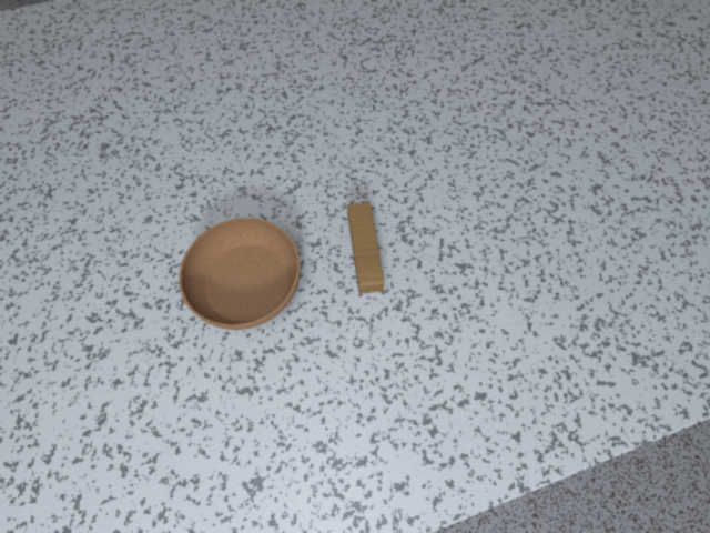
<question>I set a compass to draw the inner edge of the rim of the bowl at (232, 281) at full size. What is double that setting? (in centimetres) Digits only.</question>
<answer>8.4</answer>
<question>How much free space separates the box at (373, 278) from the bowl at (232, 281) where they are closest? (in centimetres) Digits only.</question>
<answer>4.2</answer>
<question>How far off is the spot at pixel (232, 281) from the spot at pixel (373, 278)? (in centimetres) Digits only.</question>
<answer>10.9</answer>
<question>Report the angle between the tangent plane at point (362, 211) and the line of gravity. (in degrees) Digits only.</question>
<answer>90</answer>
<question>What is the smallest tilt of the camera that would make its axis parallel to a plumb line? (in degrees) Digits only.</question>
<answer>25</answer>
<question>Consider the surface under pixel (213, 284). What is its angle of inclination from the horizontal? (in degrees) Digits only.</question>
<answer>0</answer>
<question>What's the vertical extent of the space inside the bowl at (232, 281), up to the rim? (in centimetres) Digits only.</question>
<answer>2.2</answer>
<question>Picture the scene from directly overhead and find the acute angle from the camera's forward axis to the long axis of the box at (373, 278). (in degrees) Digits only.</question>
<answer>7</answer>
